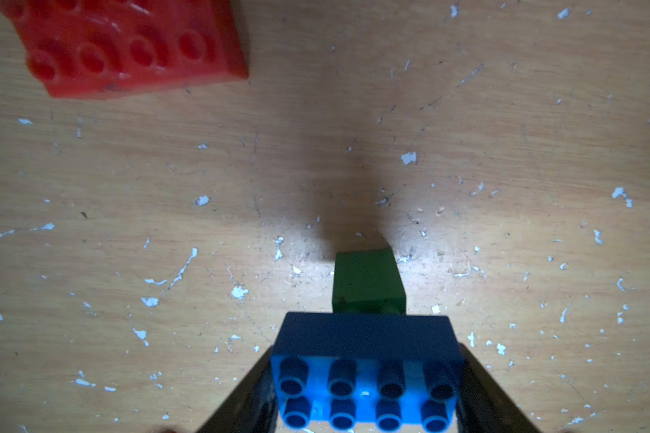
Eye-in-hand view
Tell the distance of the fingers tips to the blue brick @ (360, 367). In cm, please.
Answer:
1.5 cm
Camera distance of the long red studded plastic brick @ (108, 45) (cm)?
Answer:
8.3 cm
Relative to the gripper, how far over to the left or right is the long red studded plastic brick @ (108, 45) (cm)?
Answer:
8.4 cm to the left
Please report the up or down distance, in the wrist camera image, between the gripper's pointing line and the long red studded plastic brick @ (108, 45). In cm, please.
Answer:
9.8 cm up
